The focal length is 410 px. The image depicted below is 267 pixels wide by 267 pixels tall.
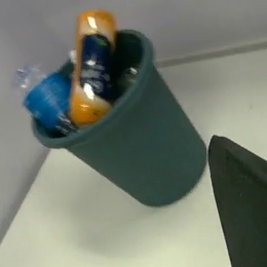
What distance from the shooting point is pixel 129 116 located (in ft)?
1.771

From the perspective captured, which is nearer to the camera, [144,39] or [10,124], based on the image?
[144,39]

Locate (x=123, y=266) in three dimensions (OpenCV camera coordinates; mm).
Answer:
(-17, 214, 680)

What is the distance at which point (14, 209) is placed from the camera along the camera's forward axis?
0.975m

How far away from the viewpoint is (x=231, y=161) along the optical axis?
0.128m

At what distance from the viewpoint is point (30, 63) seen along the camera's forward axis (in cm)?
99.4

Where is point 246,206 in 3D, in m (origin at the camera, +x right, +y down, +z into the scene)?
(0.031, 0.020, 0.116)

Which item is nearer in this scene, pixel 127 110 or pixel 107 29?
pixel 127 110

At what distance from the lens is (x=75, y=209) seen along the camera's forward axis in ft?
2.713

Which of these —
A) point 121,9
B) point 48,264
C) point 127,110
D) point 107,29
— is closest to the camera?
point 127,110

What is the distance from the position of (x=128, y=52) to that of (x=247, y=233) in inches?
21.47

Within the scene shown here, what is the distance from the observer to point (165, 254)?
2.129 feet

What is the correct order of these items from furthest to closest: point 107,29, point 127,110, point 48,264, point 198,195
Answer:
point 48,264, point 198,195, point 107,29, point 127,110

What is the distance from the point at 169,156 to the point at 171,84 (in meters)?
0.306

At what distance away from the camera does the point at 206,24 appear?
2.836 ft

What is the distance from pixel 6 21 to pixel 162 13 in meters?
0.375

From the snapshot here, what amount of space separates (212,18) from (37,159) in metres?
0.538

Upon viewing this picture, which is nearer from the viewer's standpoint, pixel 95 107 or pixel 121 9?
pixel 95 107

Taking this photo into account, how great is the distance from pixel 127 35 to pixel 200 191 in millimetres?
279

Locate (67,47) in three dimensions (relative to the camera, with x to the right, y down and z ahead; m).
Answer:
(-0.180, -0.233, 1.080)

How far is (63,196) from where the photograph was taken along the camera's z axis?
0.876 meters

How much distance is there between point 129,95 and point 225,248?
262 millimetres

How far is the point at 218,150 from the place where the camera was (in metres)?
0.143
